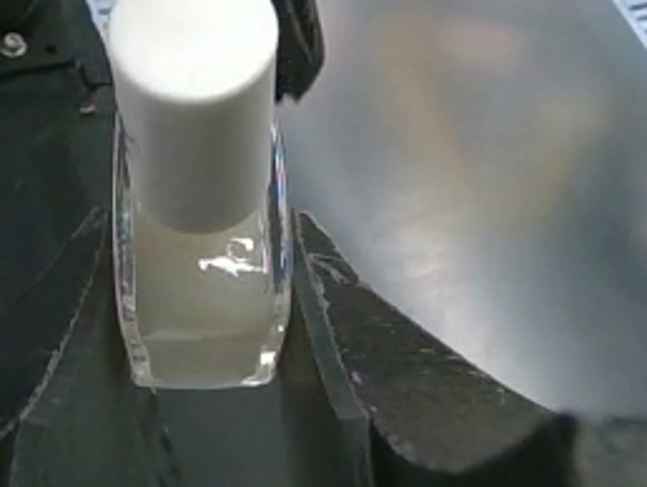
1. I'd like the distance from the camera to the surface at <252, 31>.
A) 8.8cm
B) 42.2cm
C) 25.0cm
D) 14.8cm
A
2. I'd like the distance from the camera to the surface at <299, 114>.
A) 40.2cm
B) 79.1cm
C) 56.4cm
C
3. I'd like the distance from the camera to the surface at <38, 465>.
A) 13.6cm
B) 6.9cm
B
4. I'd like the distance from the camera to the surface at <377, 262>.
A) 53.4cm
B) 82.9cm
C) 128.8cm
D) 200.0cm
A
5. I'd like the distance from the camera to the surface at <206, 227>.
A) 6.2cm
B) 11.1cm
B
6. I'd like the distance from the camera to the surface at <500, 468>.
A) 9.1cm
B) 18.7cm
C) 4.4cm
C
